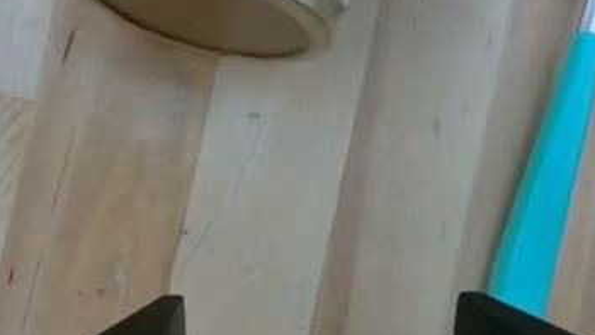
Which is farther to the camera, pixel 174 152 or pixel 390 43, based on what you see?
pixel 390 43

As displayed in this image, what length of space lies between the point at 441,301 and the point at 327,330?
40mm

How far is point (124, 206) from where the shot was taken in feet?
0.47

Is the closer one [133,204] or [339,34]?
[133,204]

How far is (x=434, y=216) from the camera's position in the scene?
177 millimetres

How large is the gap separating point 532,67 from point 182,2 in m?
0.12

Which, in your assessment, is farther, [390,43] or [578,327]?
[578,327]

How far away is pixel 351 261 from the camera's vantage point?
6.56 inches

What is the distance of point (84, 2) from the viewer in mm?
142

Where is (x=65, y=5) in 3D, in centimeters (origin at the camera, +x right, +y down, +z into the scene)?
(-5.9, -4.1, 14.0)

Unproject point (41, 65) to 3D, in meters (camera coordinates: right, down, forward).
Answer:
(-0.064, -0.026, 0.138)

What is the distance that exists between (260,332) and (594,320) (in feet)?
0.42

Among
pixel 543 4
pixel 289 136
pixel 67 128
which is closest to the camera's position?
pixel 67 128

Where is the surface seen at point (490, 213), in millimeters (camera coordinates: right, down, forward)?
(64, 15, 184)

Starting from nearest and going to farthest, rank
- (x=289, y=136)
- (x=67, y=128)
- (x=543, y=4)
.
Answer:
(x=67, y=128) < (x=289, y=136) < (x=543, y=4)

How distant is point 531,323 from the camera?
8.9 cm

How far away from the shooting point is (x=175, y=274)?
148 millimetres

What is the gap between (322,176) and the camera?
16.4cm

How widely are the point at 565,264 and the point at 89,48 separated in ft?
0.56

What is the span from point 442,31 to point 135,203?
108mm

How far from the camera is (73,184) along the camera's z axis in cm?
14.0

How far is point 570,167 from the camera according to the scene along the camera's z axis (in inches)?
7.11

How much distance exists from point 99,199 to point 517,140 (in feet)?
0.44
